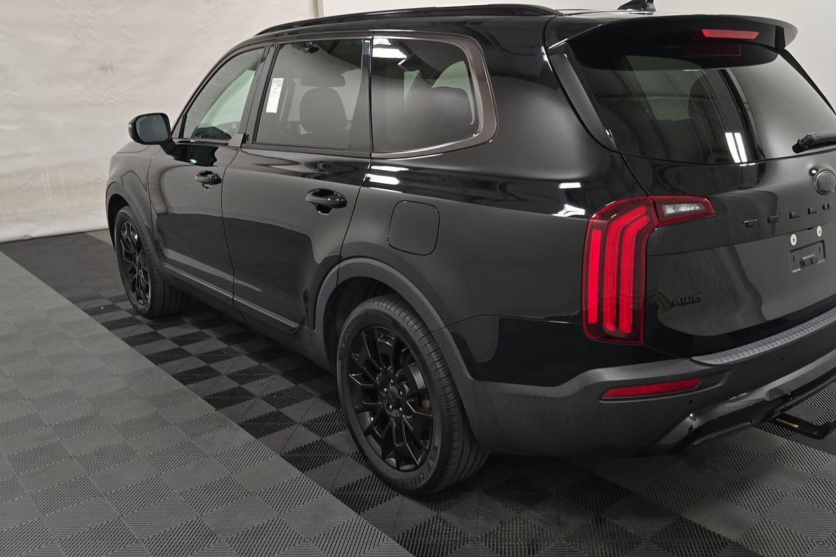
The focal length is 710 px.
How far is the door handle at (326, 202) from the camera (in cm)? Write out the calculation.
Edges: (306, 194), (345, 206)
True size ≈ 14.7 cm
Apparent size = √((345 − 306)² + (206 − 194)²) = 41 px
Distance from the camera = focal length × true size / apparent size = 710 × 14.7 / 41 = 254.6 cm
